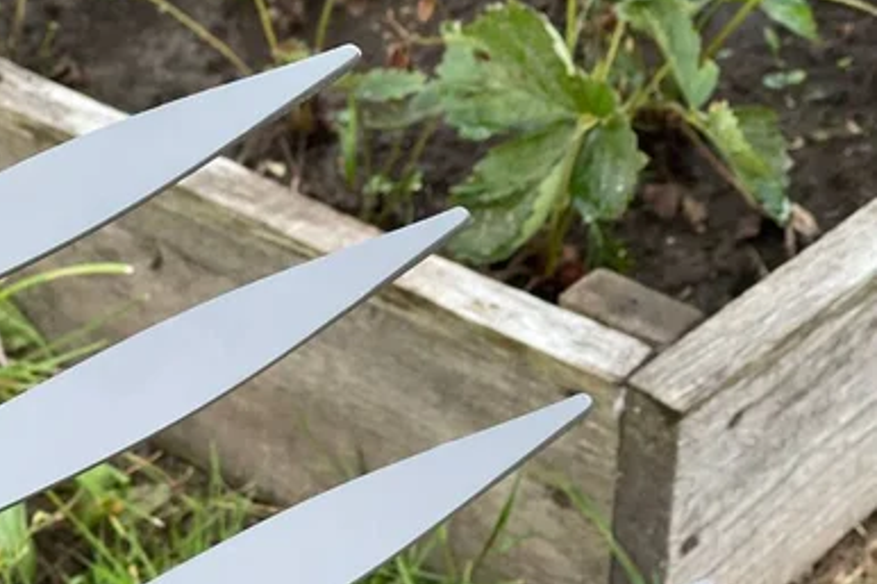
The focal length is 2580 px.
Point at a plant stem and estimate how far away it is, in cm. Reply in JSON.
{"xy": [176, 17], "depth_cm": 147.6}
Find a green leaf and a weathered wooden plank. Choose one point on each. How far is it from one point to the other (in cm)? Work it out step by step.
Green leaf: at (514, 76), depth ≈ 122.2 cm
Weathered wooden plank: at (632, 307), depth ≈ 118.9 cm
Difference across the image ≈ 12.3 cm
Depth difference = 122.2 − 118.9 = 3.3 cm
Total distance = √(difference across the image² + depth difference²) = √(12.3² + 3.3²) = 12.7 cm
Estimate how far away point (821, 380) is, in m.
1.211
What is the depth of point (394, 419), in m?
1.256
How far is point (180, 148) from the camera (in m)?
0.842
